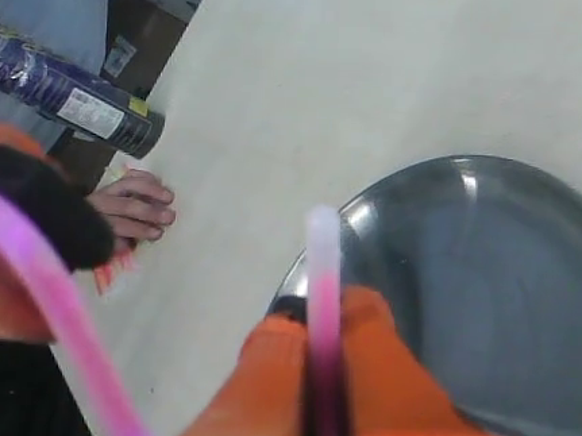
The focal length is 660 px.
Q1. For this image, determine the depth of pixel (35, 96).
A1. Roughly 73.9 centimeters.

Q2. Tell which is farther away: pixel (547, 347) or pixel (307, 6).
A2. Pixel (307, 6).

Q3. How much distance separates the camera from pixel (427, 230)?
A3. Roughly 38.9 centimeters.

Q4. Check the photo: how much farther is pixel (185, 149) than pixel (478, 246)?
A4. Roughly 38.2 centimeters.

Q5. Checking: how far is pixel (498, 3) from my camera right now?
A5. Roughly 43.8 centimeters.

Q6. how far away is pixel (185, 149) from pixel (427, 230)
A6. Roughly 41.3 centimeters.

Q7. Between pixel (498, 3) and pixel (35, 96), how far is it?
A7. Roughly 51.8 centimeters.

